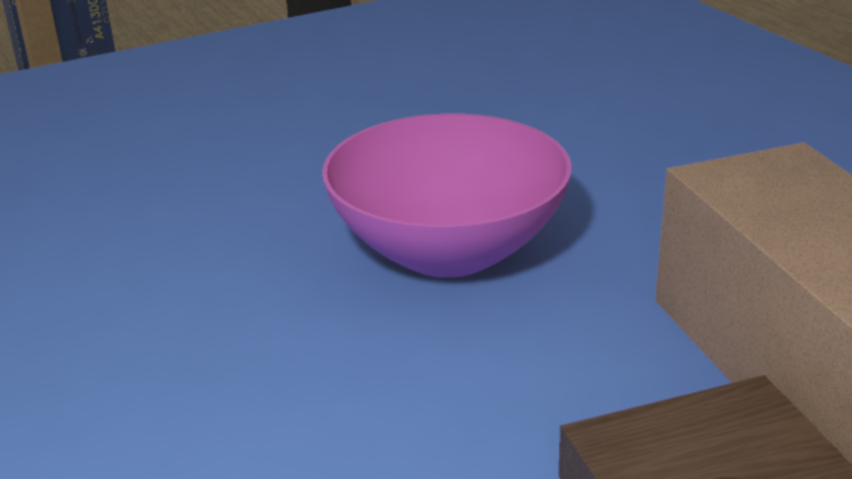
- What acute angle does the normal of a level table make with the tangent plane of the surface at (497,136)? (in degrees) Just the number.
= 19
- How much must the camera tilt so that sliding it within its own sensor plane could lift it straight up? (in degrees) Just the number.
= 31
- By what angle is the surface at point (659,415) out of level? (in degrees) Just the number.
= 0
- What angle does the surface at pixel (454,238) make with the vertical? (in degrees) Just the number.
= 16
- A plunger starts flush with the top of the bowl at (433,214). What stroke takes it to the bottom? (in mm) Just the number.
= 74
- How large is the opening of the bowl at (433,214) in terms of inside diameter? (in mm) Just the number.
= 177
